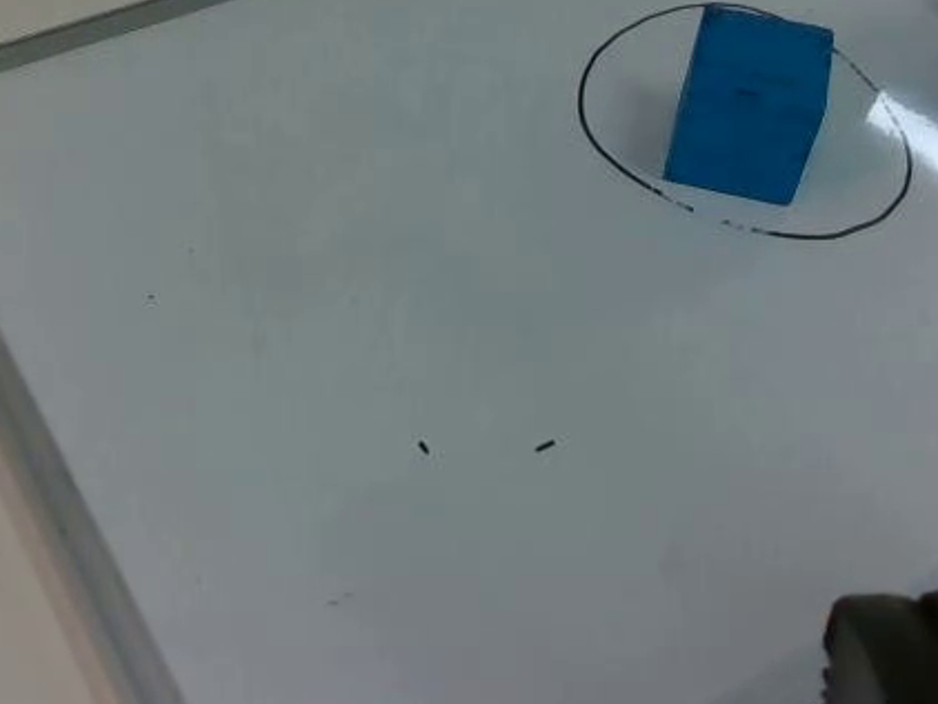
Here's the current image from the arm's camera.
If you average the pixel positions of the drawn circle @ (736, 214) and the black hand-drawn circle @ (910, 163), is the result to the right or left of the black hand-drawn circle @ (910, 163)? Left
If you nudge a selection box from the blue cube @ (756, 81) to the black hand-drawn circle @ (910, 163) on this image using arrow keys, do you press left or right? Right
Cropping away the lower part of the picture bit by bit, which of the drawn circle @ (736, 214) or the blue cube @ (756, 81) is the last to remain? The blue cube
